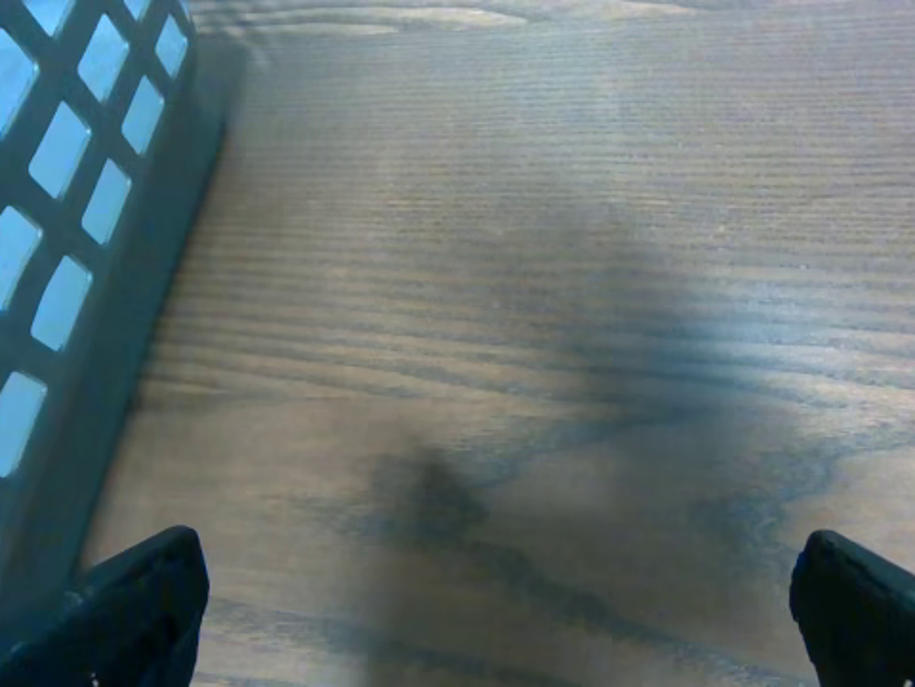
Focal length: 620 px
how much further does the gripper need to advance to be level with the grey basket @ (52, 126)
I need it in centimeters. Roughly 10.1 cm.
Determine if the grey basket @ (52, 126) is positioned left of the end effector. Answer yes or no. yes
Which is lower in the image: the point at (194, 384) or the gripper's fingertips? The gripper's fingertips.
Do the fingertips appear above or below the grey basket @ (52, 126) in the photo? Below.
